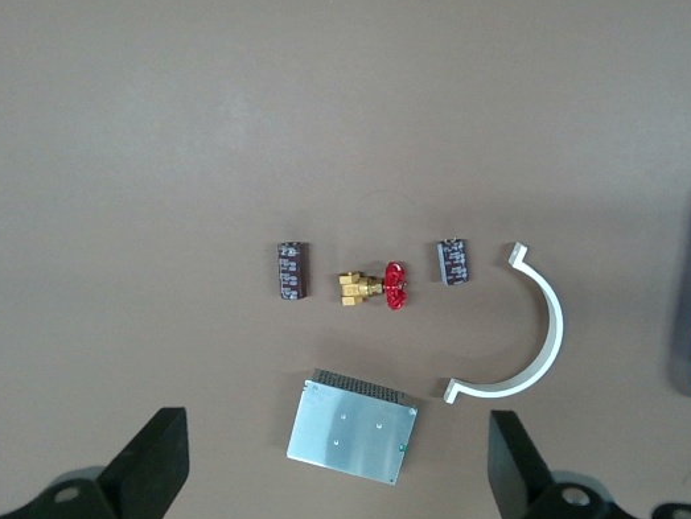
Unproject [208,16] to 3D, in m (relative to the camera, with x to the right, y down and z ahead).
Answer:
(-0.150, -0.266, 0.557)

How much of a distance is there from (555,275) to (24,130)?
0.63 m

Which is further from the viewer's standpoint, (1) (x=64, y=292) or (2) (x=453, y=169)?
(1) (x=64, y=292)

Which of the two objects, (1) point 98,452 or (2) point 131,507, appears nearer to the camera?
(2) point 131,507

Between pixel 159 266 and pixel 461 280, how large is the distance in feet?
1.15

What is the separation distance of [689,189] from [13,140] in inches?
30.18

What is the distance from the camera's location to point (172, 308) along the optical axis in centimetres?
61.7

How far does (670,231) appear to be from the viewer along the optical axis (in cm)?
55.7

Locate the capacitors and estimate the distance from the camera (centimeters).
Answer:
[292, 268], 56.5 centimeters

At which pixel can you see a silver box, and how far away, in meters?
(352, 435), 0.587 meters

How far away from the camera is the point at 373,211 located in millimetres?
579

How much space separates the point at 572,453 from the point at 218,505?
0.44m

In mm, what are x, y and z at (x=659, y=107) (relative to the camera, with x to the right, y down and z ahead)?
(344, -166, 536)

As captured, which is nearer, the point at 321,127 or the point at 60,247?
the point at 321,127

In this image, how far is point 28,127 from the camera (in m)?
0.59

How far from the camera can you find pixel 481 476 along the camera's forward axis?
0.62m

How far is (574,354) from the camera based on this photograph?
1.932 ft

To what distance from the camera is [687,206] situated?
1.807ft

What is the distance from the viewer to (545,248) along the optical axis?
571mm
